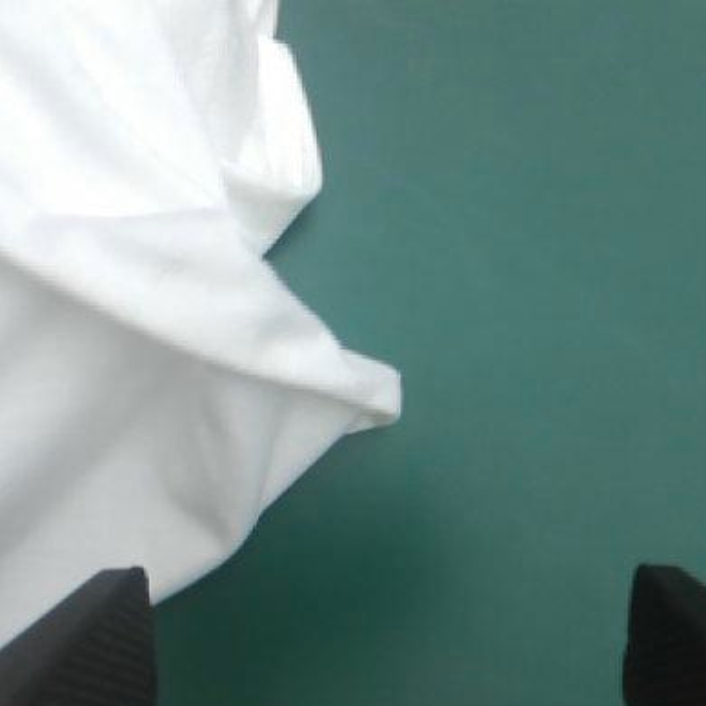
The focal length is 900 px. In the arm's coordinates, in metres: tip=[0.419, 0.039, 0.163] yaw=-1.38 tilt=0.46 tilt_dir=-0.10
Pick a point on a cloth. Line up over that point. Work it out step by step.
Cloth: pixel (62, 377)
Where the gripper would land: (325, 559)
Error right in the picture ≈ -0.054 m
Error up in the picture ≈ 0.038 m
Picture right, in the arm's axes = (cos(yaw), sin(yaw)) = (cos(-1.38), sin(-1.38)) = (0.190, -0.982)
Picture up, in the arm's axes = (-sin(yaw), cos(yaw)) = (0.982, 0.190)
Move = error right * picture right + error up * picture up = -0.054 * (0.190, -0.982) + 0.038 * (0.982, 0.190) = (0.027, 0.060) m
Target = tip + move = (0.419, 0.039) + (0.027, 0.060) = (0.446, 0.099) m
Length of the move = sqrt(0.027^2 + 0.060^2) = 0.066 m
Already lined up (within 0.02 m)? 0.066 >= 0.02, so no
